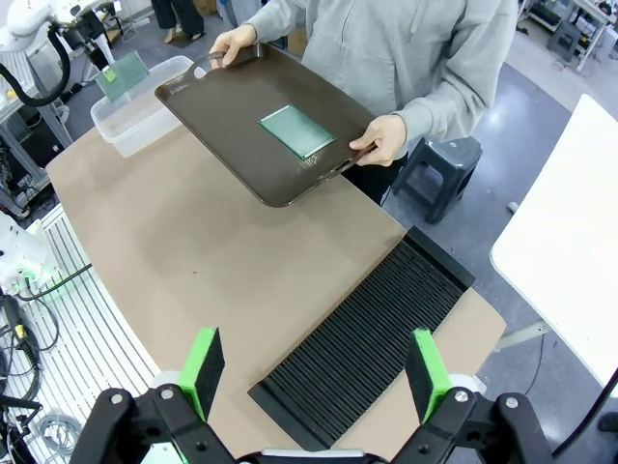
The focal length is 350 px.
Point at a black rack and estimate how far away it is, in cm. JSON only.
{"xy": [362, 333], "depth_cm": 65.3}
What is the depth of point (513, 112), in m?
2.234
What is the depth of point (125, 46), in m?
2.431
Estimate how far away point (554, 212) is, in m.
0.803
